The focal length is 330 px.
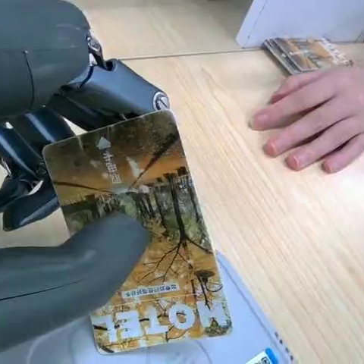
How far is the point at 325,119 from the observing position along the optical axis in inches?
11.44

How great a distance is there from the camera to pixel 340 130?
29.4 centimetres

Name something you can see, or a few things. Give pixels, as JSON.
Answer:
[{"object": "sensor", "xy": [248, 342]}, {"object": "yellow-brown hotel card", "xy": [170, 246]}]

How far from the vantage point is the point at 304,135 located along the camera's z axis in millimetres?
291

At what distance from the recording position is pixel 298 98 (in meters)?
0.295

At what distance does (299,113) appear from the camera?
307 millimetres

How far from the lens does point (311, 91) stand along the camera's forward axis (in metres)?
0.294

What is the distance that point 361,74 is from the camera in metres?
0.307
